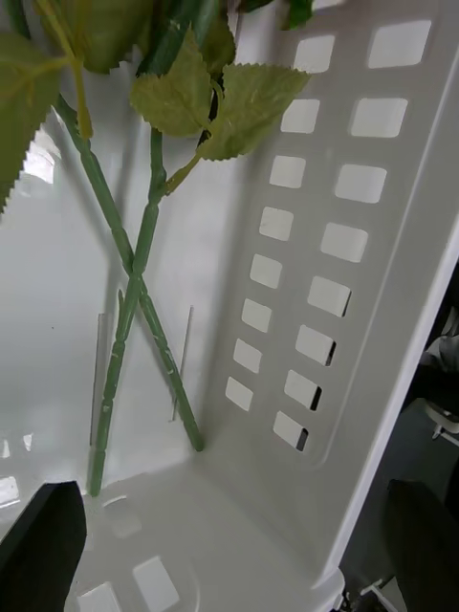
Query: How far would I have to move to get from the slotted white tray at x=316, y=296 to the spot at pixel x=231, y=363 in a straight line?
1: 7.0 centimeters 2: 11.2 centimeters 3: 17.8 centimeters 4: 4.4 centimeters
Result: 1
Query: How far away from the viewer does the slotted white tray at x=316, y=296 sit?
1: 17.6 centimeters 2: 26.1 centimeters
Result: 1
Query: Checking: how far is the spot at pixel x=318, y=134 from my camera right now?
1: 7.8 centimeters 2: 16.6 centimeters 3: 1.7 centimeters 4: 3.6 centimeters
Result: 2
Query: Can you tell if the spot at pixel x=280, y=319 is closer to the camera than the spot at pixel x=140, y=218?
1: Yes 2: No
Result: 2
